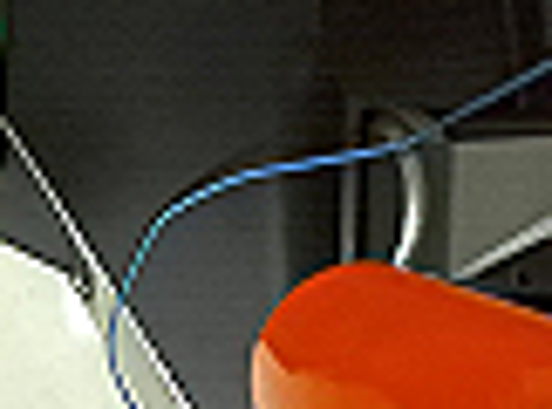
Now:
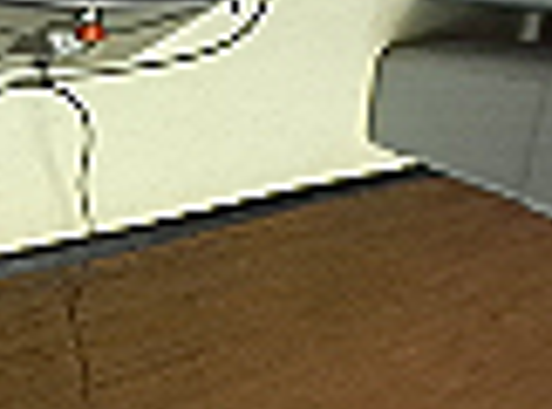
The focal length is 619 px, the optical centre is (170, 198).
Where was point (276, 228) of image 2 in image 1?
out of view
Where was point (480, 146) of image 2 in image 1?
out of view
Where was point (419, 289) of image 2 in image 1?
out of view
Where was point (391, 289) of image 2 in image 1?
out of view
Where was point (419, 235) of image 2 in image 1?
out of view
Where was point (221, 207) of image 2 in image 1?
out of view
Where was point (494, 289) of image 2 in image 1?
out of view
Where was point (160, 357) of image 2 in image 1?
out of view
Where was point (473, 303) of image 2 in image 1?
out of view
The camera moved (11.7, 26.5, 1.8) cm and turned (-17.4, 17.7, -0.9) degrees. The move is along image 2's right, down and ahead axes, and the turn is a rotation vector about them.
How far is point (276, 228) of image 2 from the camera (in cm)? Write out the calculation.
Match in image 1: out of view, so can't triangulate
Depth by eye ≈ 119.3 cm
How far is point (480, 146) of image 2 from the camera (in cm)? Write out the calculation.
Match in image 1: out of view, so can't triangulate
Depth by eye ≈ 100.5 cm
